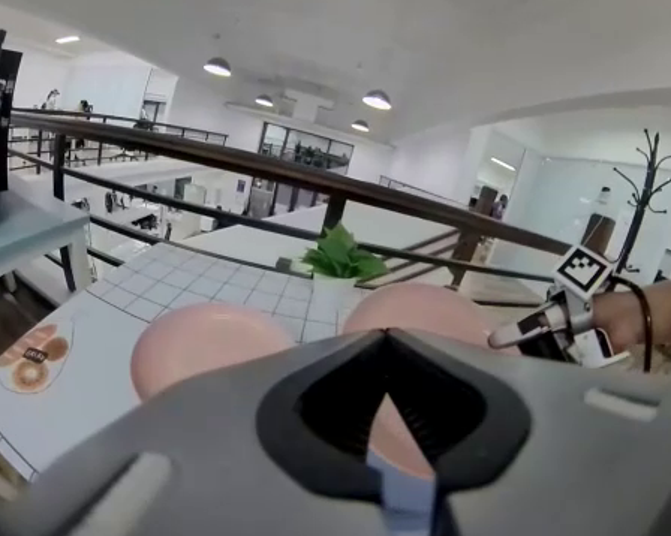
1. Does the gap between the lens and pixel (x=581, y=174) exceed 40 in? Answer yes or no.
Yes.
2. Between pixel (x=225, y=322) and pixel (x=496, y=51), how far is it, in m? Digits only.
3.657
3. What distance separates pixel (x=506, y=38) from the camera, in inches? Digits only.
50.3
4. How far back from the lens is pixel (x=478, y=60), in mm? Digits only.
1871
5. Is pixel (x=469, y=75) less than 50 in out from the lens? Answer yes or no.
No.
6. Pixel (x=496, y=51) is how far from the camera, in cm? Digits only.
150.5
